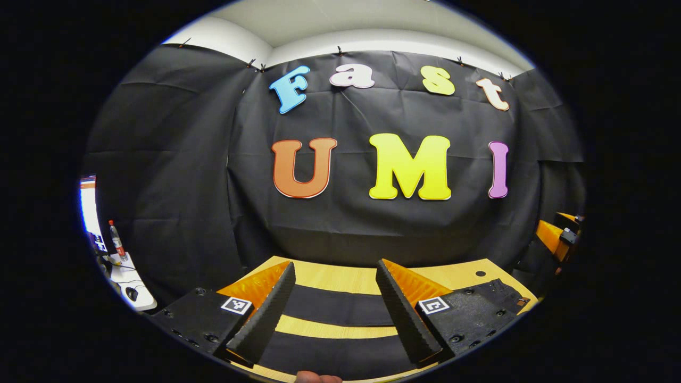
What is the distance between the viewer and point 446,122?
57.2cm

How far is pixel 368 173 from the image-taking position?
605 mm

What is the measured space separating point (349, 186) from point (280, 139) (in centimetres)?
36.7

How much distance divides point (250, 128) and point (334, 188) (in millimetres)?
513

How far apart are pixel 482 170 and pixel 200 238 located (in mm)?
1339

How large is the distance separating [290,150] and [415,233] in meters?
0.613

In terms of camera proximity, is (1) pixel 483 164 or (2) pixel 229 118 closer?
(1) pixel 483 164

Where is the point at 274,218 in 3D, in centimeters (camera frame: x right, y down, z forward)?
(-26.1, 10.4, 64.8)

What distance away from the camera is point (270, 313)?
6.6 centimetres

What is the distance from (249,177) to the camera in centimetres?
65.4

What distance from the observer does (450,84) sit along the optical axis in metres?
0.544

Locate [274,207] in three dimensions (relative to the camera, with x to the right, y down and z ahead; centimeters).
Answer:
(-26.2, 5.5, 64.9)

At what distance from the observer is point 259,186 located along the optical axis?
0.656 metres

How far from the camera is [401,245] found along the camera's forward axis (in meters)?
0.605

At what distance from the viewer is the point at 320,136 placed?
2.072ft

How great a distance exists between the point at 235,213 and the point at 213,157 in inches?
12.74

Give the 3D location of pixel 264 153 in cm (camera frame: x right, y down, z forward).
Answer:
(-31.9, -20.2, 65.9)

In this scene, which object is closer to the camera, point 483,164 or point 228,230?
point 483,164

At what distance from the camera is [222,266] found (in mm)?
648

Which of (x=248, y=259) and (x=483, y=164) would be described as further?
(x=248, y=259)

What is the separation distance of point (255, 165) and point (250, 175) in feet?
0.182
